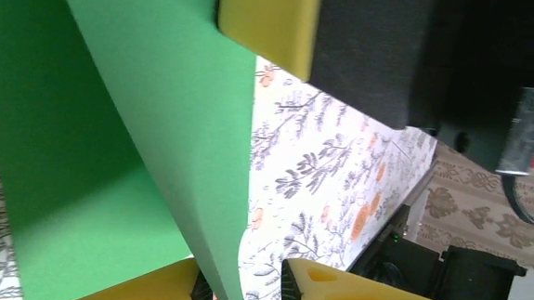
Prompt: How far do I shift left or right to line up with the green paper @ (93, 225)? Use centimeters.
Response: It comes to 4.7 cm left.

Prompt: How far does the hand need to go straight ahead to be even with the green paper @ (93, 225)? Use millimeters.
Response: Approximately 19 mm.

